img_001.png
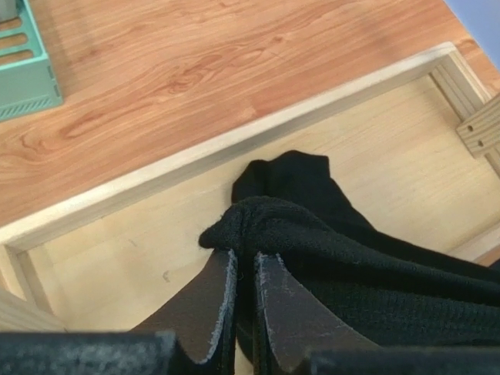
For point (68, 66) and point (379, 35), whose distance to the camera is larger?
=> point (379, 35)
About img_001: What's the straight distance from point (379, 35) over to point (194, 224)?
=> around 36.3 centimetres
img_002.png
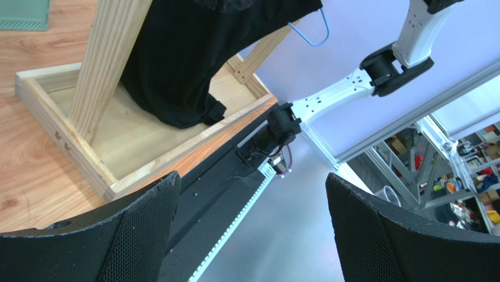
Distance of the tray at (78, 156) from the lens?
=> around 38.7 centimetres
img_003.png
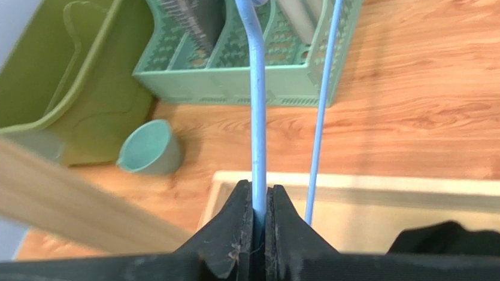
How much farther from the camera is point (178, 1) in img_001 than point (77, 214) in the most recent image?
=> 32.1 centimetres
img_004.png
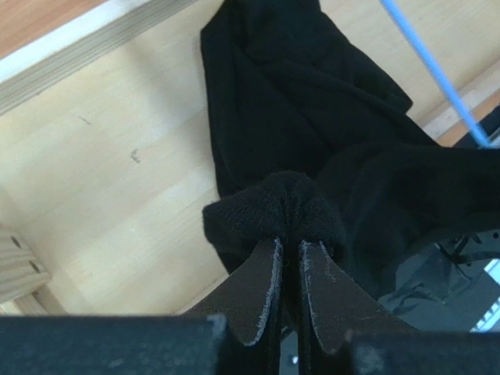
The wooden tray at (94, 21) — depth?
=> around 35.2 centimetres
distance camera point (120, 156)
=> around 39.3 centimetres
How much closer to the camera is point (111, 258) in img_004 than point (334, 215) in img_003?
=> 5.9 centimetres
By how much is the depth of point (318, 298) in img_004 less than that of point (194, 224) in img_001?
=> 43.9 centimetres
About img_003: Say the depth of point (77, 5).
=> around 84.4 centimetres
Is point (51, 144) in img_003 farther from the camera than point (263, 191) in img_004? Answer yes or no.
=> yes
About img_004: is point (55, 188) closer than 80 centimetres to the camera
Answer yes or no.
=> yes
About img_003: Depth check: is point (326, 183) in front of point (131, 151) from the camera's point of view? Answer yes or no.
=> yes
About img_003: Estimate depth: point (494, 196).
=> around 33.1 centimetres
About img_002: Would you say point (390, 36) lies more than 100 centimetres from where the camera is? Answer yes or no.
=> no
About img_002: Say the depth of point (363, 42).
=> around 75.7 centimetres
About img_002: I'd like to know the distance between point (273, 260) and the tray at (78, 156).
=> around 42.4 centimetres
